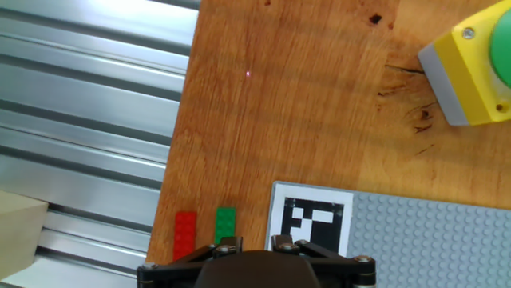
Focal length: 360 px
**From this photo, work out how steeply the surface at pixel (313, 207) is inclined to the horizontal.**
1 deg

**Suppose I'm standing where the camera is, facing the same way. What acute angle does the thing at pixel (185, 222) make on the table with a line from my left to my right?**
88 deg

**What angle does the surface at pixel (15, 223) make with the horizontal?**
88 deg

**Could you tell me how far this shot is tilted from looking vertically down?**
4 deg

